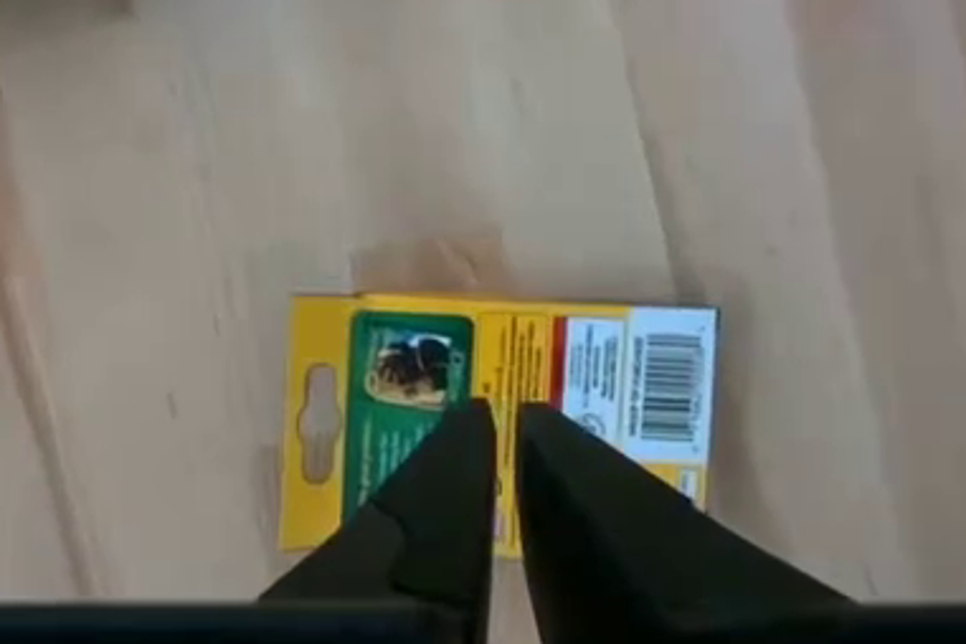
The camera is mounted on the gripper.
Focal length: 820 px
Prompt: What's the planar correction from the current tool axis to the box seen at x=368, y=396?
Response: 27mm to the left; 49mm down

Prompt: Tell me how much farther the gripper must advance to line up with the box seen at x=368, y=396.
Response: Roughly 105mm

